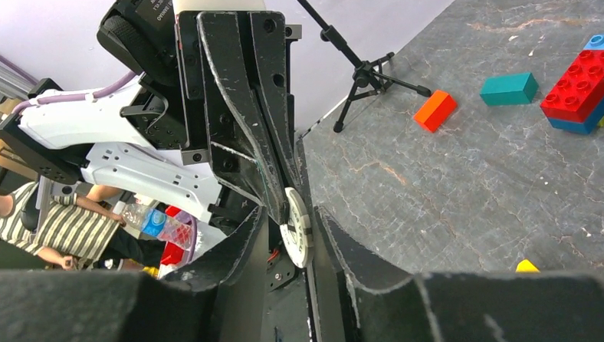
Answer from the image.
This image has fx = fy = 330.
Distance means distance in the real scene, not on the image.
straight-line distance point <359, 24> to point <290, 318>: 22 inches
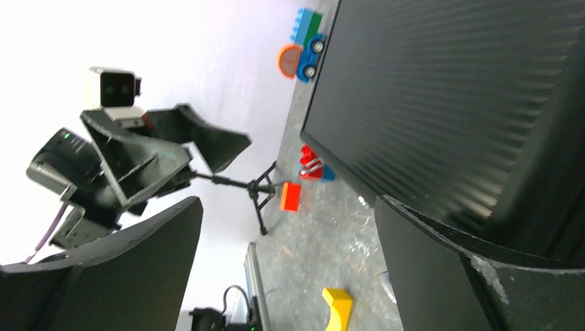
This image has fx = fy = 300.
straight-line distance point <436, 50> to point <207, 92>: 26 inches
